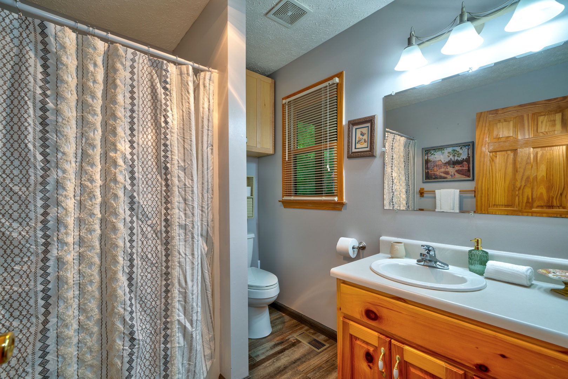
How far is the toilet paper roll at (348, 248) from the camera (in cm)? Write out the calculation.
Edges: (336, 247), (357, 247)
Real span ≈ 15.9 cm
Span in pixels = 357 - 336 = 21 px
Focal length ≈ 250 px
Distance from the camera = focal length × real span / span in pixels = 250 × 15.9 / 21 = 189.3 cm
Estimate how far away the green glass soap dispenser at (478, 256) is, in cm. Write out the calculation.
Edges: (478, 238), (478, 274)
Real span ≈ 18.2 cm
Span in pixels = 274 - 238 = 36 px
Distance from the camera = focal length × real span / span in pixels = 250 × 18.2 / 36 = 126.4 cm
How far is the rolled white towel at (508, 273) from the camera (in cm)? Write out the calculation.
Edges: (485, 267), (534, 277)
Real span ≈ 22.0 cm
Span in pixels = √((534 - 485)² + (277 - 267)²) = 50 px
Distance from the camera = focal length × real span / span in pixels = 250 × 22.0 / 50 = 110.0 cm
